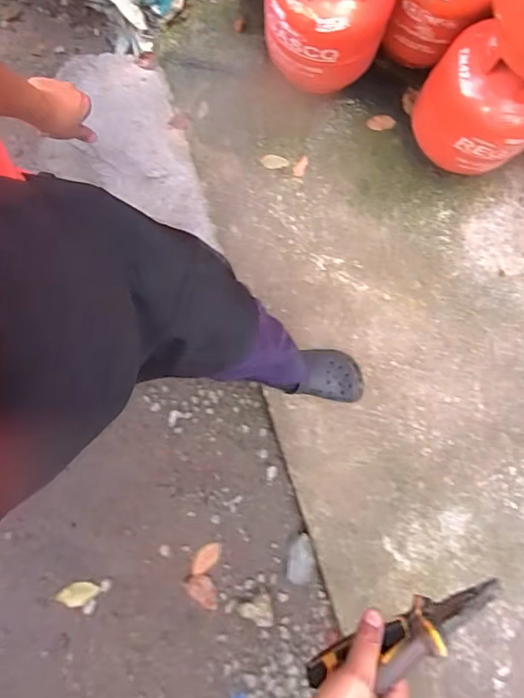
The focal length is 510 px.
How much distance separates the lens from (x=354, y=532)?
137.9cm

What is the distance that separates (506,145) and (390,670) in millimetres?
974

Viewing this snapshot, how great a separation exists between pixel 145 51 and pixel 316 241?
707 millimetres

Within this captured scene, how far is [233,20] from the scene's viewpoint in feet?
4.25

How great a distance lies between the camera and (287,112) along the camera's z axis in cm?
131.3

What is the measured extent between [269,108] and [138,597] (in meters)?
1.24

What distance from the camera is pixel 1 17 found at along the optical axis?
1293mm

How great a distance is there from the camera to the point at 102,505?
1.41m

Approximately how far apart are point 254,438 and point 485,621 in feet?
2.25

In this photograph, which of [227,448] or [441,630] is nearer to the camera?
[441,630]

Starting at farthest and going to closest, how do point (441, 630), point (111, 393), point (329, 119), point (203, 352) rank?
point (329, 119) > point (203, 352) > point (111, 393) > point (441, 630)

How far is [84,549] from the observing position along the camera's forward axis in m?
1.41

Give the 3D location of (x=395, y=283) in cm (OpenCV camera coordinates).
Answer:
(36.7, -19.1, 134.9)

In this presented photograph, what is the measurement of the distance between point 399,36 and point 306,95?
30.8 cm

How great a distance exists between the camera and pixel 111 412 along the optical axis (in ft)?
2.05

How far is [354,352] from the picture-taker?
136.1 cm

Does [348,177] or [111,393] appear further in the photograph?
[348,177]

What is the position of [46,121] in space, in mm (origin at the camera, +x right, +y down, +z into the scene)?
(-270, -293, 624)

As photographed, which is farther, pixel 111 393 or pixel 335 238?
pixel 335 238

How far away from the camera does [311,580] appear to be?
4.651ft

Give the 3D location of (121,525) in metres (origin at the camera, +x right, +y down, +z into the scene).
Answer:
(-0.314, 0.371, 1.413)

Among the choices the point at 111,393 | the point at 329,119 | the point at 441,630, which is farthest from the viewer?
the point at 329,119

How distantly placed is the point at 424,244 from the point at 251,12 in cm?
83.9
